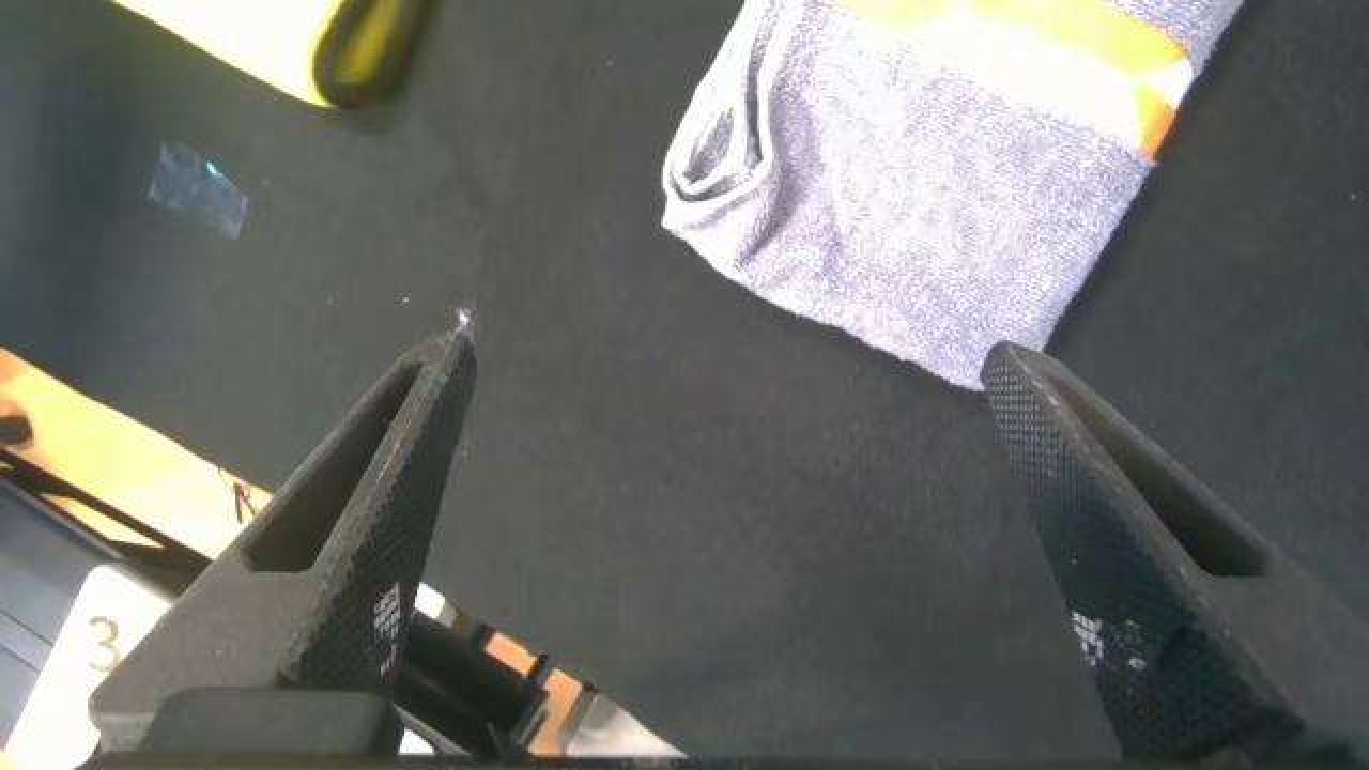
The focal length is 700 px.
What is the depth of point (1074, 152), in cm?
23.8
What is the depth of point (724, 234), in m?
0.26
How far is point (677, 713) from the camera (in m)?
0.37
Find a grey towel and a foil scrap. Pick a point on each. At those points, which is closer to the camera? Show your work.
Grey towel: pixel (920, 193), depth ≈ 25.7 cm
Foil scrap: pixel (197, 182), depth ≈ 37.3 cm
Compare the depths: 25.7 < 37.3
Closer: grey towel
